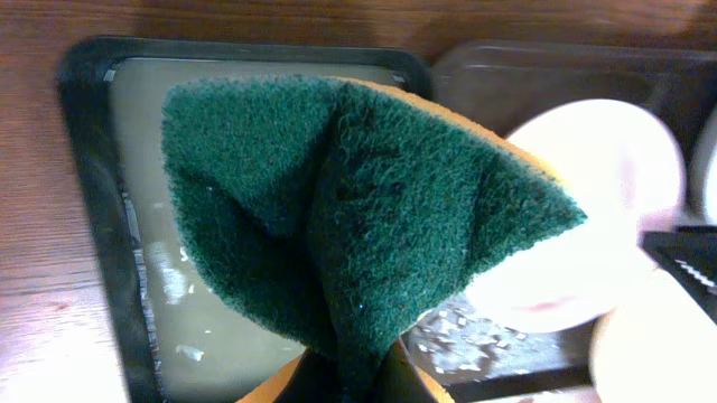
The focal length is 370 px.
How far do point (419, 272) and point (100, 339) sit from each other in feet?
0.916

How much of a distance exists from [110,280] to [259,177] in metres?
0.201

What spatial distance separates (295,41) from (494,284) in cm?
23.4

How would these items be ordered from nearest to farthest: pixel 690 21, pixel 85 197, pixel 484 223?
pixel 484 223 → pixel 85 197 → pixel 690 21

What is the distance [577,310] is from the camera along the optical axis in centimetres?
31.3

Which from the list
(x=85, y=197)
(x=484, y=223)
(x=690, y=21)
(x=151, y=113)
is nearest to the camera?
(x=484, y=223)

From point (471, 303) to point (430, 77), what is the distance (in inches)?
7.43

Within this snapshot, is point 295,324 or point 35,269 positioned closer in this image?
point 295,324

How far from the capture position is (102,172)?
0.203 meters

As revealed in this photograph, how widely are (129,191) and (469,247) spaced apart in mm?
223

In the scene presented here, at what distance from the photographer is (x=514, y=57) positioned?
0.242 m

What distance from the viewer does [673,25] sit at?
261 millimetres

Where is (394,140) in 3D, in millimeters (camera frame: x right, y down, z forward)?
(7, -12, 72)

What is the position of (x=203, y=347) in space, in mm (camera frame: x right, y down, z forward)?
(-116, 108, 268)

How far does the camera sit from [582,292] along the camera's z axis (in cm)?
31.6

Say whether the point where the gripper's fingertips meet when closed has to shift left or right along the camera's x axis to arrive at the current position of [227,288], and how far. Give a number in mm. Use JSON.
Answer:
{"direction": "left", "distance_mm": 26}

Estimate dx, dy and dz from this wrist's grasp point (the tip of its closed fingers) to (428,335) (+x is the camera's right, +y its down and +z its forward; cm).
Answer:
(5.9, 7.9, 21.2)

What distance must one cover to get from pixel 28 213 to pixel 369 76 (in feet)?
0.742

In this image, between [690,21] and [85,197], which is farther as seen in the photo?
[690,21]

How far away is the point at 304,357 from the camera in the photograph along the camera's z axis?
0.227 feet

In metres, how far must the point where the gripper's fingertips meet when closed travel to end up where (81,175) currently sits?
0.176

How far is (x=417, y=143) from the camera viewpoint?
7.2 cm

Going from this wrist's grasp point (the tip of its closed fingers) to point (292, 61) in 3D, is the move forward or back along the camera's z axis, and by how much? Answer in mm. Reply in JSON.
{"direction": "forward", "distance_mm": 121}

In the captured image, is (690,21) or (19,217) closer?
(19,217)

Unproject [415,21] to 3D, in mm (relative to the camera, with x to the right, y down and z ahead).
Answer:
(35, -114, 228)

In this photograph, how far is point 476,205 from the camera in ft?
0.242

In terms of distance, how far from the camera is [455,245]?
0.075 m
